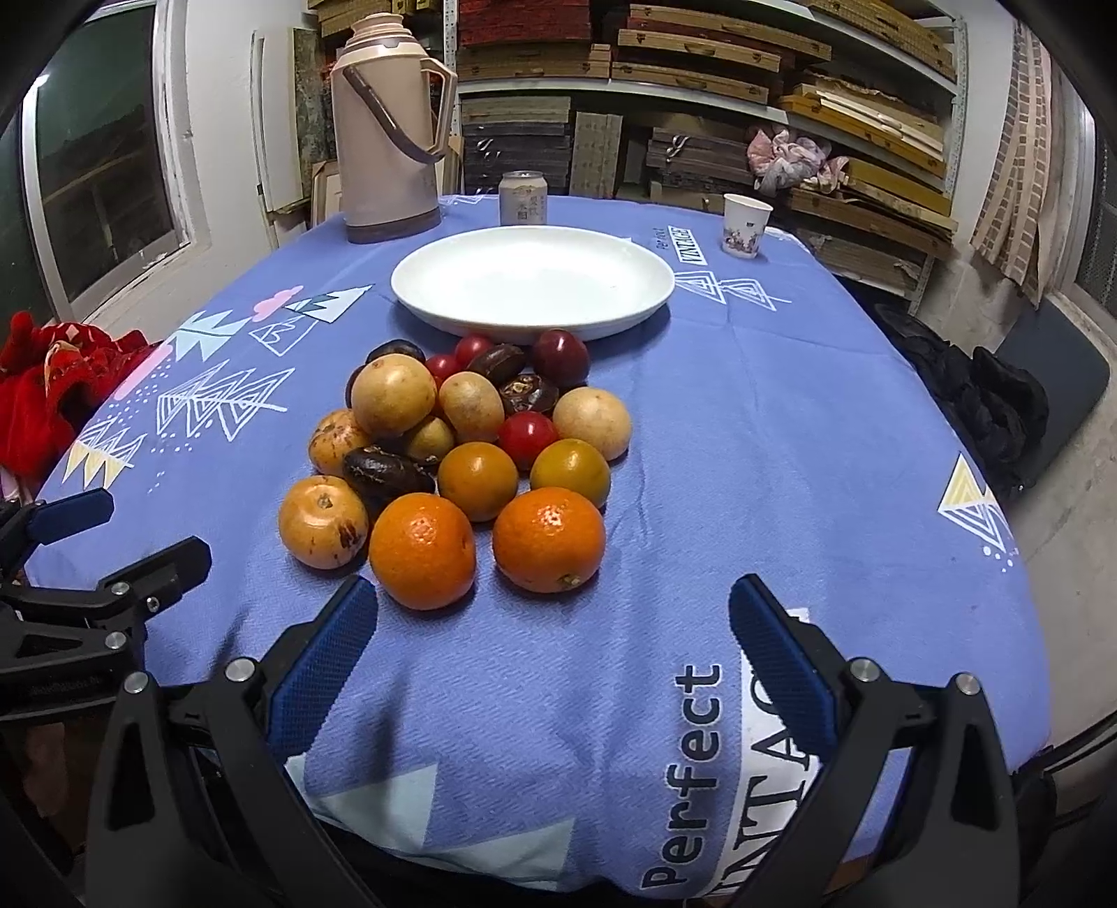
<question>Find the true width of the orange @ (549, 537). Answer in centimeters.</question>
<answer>4.5 cm</answer>
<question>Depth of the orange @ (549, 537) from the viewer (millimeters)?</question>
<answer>It's 161 mm away.</answer>
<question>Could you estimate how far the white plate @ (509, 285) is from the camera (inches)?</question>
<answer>About 15.6 in.</answer>
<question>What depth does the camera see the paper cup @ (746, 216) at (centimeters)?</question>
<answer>Maybe 47.4 cm.</answer>
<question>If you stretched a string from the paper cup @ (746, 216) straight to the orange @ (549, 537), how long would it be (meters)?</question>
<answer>About 0.549 m apart.</answer>
